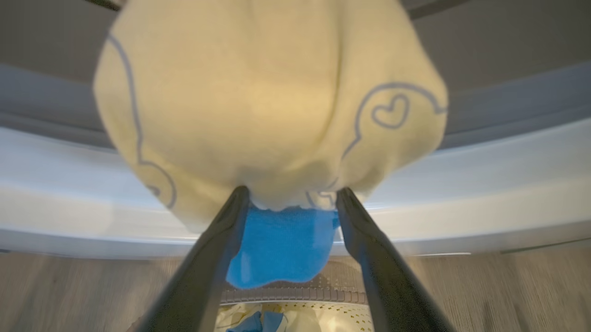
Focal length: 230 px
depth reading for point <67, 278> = 31.4 centimeters
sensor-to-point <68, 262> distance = 32.2 centimeters
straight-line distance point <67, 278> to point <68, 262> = 2.3 centimeters
